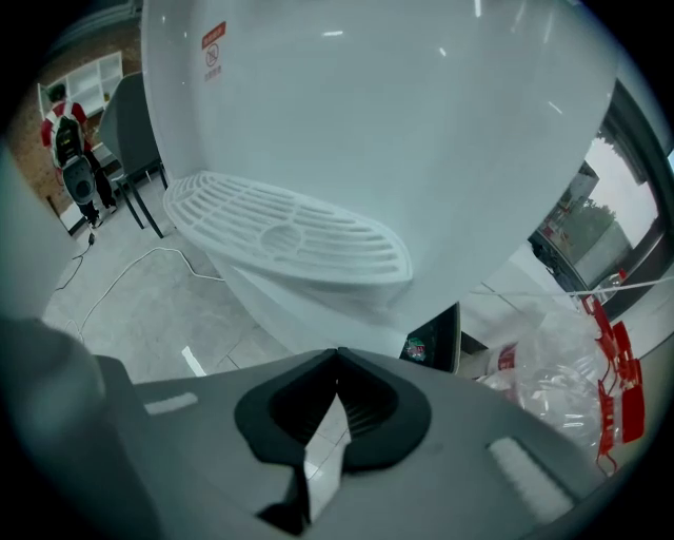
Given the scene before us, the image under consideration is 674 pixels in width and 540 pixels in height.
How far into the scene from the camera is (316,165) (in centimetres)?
7.6

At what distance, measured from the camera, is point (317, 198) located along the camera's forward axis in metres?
0.089

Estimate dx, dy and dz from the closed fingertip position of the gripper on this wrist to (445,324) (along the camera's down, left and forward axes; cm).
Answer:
(8.3, -29.2, 24.2)

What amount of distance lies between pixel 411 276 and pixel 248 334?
53.0 cm

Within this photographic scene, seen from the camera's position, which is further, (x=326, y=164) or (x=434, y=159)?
(x=326, y=164)

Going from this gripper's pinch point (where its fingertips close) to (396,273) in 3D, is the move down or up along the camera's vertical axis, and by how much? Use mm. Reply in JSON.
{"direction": "up", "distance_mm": 52}

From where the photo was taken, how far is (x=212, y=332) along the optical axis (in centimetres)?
43.7

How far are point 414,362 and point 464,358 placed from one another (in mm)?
329

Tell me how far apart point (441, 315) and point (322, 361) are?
421 millimetres

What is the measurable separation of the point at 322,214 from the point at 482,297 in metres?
0.504

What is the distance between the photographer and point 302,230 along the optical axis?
85 mm

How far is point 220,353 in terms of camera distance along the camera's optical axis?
403 mm

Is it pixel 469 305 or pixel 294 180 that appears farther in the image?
pixel 469 305

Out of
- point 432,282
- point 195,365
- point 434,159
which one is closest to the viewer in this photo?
point 434,159

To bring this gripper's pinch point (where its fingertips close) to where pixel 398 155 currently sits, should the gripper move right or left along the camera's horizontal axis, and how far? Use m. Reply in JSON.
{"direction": "right", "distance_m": 0.033}

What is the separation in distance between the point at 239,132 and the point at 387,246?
125mm

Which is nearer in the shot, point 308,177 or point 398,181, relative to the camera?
point 398,181

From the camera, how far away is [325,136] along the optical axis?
0.210ft

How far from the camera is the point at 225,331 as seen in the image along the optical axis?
448 mm

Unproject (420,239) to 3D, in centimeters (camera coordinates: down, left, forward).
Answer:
(-1.4, -4.0, 6.9)

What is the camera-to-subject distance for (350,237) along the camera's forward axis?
0.082 metres

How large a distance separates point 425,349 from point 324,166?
433 millimetres

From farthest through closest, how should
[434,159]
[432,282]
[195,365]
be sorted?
[195,365] > [432,282] > [434,159]

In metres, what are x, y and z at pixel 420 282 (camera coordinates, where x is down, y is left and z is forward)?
(0.006, -0.043, 0.074)

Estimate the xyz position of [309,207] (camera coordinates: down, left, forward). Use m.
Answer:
(-0.038, 0.015, 0.091)

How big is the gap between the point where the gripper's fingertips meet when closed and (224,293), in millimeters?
579

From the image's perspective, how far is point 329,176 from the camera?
0.077 meters
